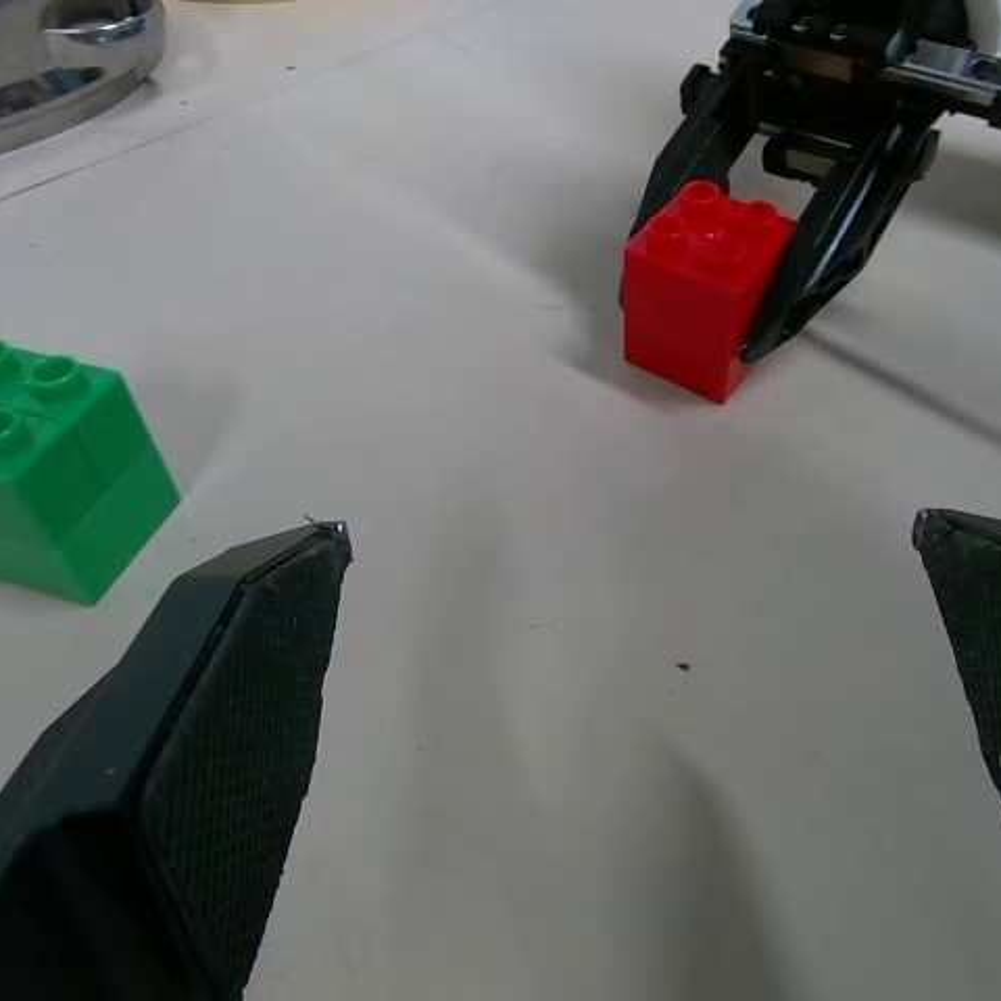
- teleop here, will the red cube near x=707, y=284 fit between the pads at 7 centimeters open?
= Yep.
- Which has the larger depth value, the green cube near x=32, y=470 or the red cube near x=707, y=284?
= red cube
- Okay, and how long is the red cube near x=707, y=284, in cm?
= 4.8
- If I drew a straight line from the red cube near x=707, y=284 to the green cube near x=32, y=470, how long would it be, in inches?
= 5.6
